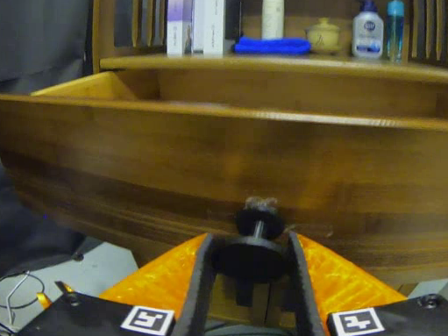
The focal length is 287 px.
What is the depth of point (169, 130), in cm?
14.9
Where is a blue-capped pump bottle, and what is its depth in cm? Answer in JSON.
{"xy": [366, 31], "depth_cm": 50.7}
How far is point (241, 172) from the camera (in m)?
0.151
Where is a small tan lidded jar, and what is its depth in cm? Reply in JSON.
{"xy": [324, 36], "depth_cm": 52.5}
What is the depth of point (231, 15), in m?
0.508
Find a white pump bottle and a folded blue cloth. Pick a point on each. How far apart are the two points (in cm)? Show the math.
White pump bottle: at (273, 7), depth ≈ 51.2 cm
Folded blue cloth: at (271, 46), depth ≈ 48.1 cm
Difference in the image plane ≈ 10.6 cm
Depth difference = 51.2 - 48.1 = 3.1 cm
Straight-line distance = √(difference in the image plane² + depth difference²) = √(10.6² + 3.1²) = 11.0 cm
